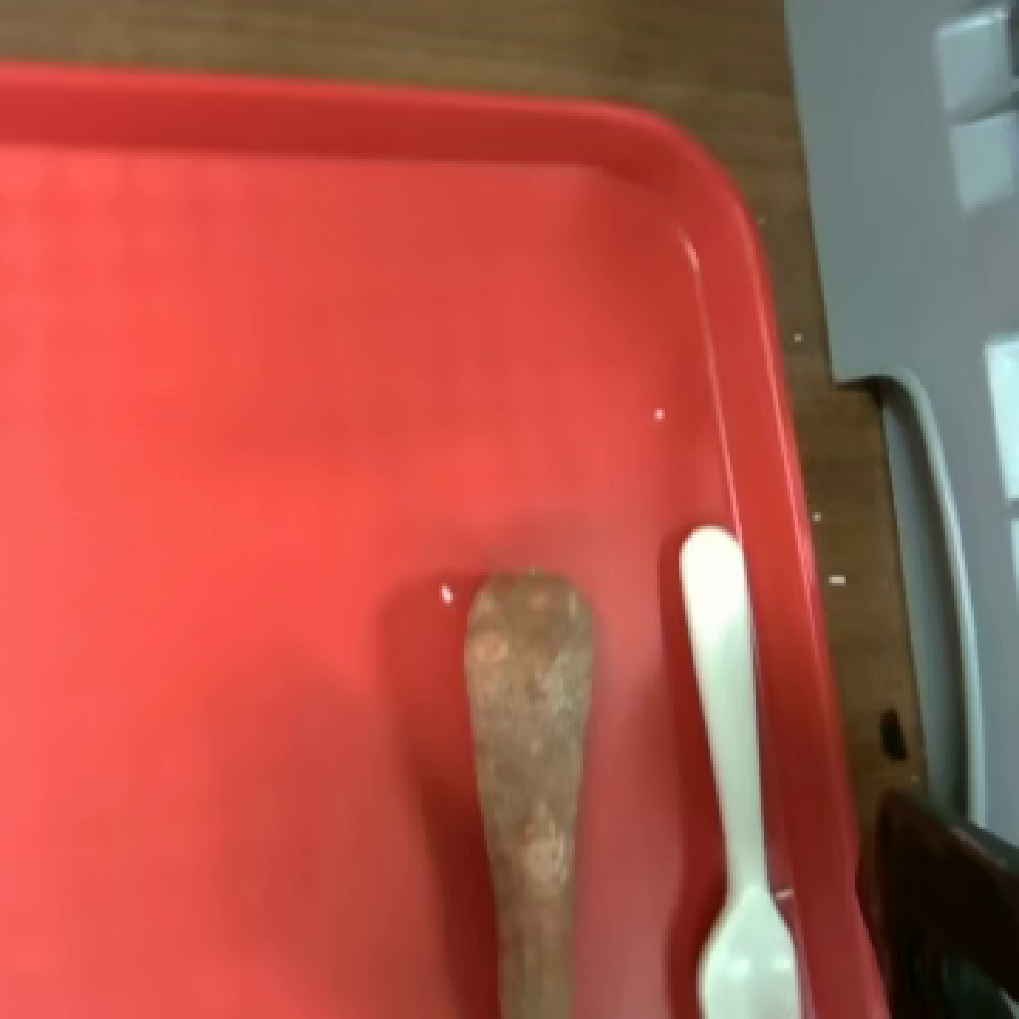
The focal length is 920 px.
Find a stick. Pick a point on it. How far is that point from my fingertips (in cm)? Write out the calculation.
Where the fingertips would meet: at (412, 837), depth ≈ 9.5 cm
Stick: at (530, 779), depth ≈ 22.6 cm
Ahead = object depth - fingertip depth = 22.6 - 9.5 = 13.1 cm
Right of the fingertips ≈ 2.8 cm
Down from the fingertips ≈ 3.2 cm
Distance = sqrt(ahead^2 + right^2 + down^2) = sqrt(13.1^2 + 2.8^2 + 3.2^2) = 13.8 cm
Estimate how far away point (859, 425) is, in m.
0.306
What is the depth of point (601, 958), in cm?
25.1
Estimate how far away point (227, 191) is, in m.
0.245
